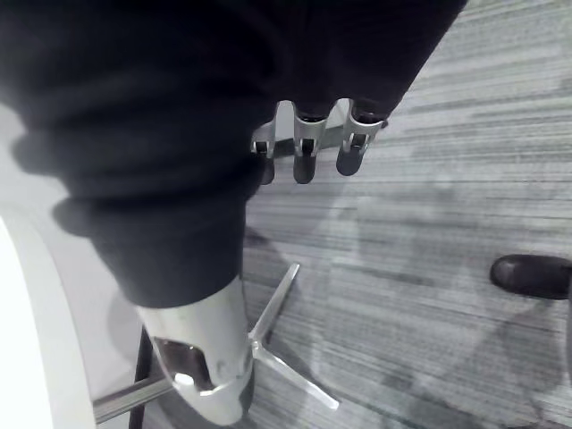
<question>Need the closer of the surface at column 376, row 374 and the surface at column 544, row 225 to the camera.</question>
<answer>surface at column 544, row 225</answer>
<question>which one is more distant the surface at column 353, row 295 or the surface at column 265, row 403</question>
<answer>surface at column 265, row 403</answer>
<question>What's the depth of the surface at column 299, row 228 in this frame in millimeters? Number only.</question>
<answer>734</answer>
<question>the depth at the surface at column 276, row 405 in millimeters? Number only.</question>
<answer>709</answer>
